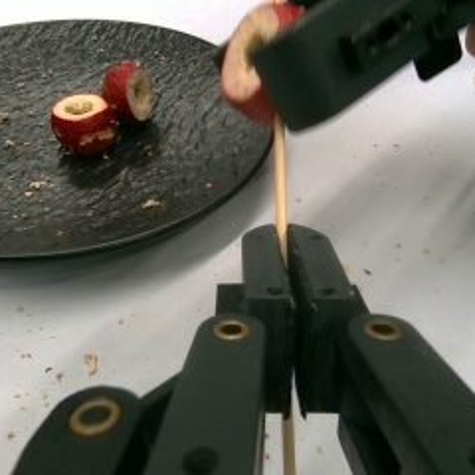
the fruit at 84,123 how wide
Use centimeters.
2.9cm
